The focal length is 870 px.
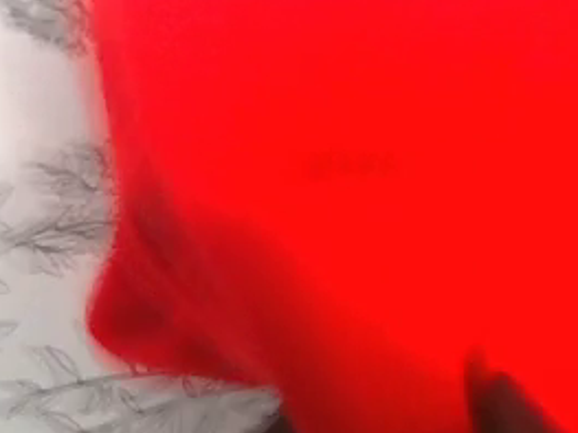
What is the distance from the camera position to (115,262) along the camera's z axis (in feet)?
0.408

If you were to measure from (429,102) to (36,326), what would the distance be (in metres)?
0.063

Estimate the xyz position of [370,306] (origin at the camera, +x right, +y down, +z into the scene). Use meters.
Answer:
(0.012, 0.013, 0.121)

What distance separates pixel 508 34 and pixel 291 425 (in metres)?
0.063

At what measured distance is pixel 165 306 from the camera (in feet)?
0.402

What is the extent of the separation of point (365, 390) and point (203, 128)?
4.2 centimetres

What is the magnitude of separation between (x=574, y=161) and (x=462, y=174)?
0.021 meters

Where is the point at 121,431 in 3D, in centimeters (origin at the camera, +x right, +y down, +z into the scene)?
(-2.5, 3.3, 13.5)

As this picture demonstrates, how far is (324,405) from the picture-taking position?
120mm

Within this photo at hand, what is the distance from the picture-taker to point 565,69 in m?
0.128

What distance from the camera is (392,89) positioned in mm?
122

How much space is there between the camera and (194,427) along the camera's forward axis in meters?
0.139

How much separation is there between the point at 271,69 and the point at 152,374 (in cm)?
5.0

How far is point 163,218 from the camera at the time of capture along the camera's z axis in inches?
4.56

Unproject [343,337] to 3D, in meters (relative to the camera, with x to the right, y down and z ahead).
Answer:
(0.008, 0.017, 0.119)

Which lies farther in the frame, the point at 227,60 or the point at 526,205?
the point at 526,205

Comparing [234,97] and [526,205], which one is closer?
[234,97]

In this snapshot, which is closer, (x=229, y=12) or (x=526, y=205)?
(x=229, y=12)

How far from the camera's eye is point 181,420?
138mm

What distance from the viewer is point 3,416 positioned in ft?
0.415
